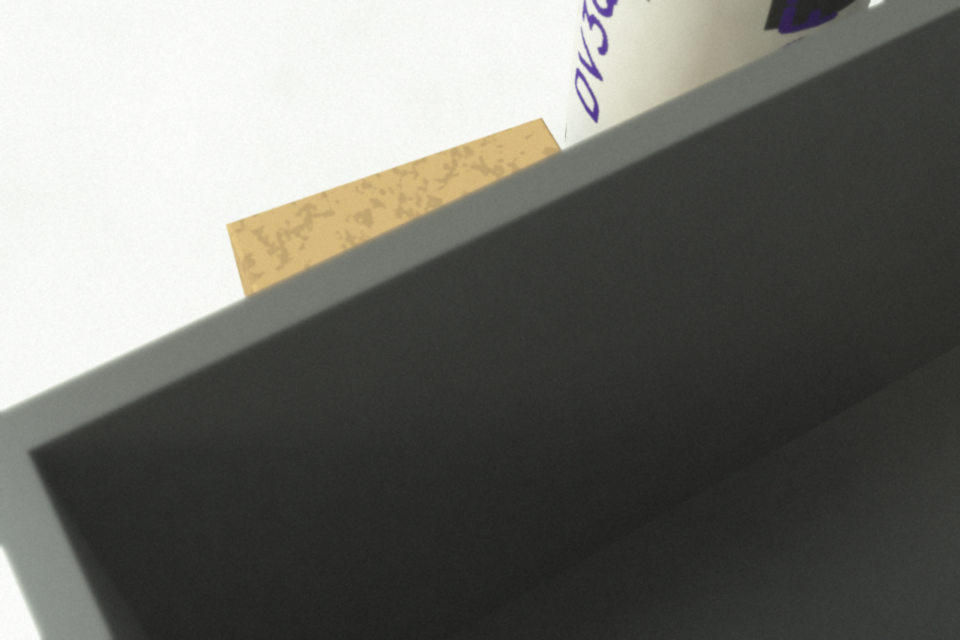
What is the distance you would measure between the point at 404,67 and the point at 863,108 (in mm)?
164

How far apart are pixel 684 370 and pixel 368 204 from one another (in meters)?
0.083

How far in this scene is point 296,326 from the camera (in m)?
0.120

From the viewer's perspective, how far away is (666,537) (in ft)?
0.767

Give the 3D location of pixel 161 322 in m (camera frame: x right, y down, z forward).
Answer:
(-0.064, 0.001, 0.260)

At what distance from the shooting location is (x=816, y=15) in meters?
0.214

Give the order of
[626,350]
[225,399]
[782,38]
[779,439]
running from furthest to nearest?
[779,439] → [782,38] → [626,350] → [225,399]

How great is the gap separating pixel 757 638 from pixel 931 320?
65 mm

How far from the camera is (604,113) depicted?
0.812 ft

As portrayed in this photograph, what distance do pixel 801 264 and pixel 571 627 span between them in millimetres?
83

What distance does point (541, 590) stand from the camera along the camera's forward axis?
22.8 centimetres

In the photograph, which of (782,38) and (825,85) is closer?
(825,85)

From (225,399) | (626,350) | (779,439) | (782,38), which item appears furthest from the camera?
(779,439)

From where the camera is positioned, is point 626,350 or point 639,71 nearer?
point 626,350

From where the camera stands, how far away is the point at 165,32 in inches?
11.88

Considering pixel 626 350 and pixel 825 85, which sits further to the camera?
pixel 626 350

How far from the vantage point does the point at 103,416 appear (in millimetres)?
115

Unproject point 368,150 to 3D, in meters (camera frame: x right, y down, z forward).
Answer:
(-0.025, -0.037, 0.284)

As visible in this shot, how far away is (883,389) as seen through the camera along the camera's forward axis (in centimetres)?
25.0

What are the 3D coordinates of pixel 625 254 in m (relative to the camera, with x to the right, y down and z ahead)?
(0.016, -0.007, 0.145)

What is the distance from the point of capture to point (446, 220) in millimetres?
126

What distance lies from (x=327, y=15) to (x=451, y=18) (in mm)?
29

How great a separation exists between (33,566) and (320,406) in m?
0.036
